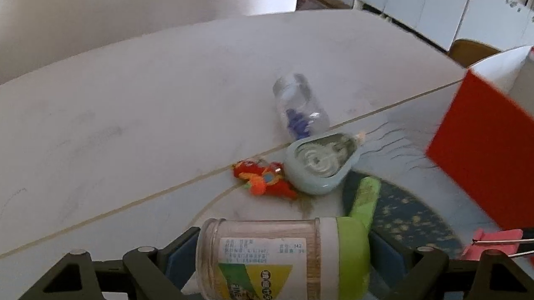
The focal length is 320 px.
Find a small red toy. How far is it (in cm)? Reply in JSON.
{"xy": [264, 177], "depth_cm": 24.3}
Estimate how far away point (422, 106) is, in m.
0.360
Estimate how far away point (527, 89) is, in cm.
37.2
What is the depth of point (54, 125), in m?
0.270
